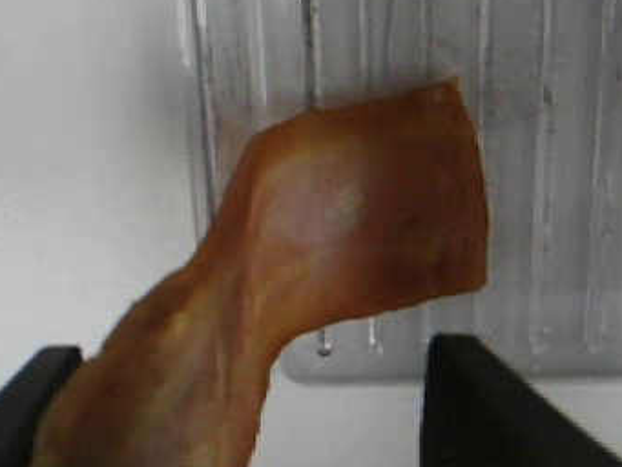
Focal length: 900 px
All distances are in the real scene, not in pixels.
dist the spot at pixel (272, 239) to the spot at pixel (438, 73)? The distance is about 1.7 in.
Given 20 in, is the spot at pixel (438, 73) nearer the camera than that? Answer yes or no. Yes
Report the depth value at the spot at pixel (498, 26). Estimated at 6.6 in.
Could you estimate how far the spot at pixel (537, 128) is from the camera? The depth is 6.9 in.
